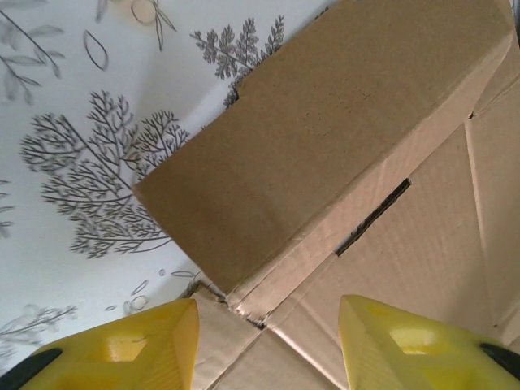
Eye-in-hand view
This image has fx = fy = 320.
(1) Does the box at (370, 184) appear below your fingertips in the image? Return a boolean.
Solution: False
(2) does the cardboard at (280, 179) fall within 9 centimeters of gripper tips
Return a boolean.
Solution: True
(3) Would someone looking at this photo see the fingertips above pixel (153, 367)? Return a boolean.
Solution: True
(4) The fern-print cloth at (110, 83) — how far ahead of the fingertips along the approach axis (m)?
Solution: 0.024
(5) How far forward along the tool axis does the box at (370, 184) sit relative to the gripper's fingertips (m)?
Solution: 0.046
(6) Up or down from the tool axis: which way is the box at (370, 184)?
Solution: up
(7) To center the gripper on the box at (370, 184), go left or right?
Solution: right
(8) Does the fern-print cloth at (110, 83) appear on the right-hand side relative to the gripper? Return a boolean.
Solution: False
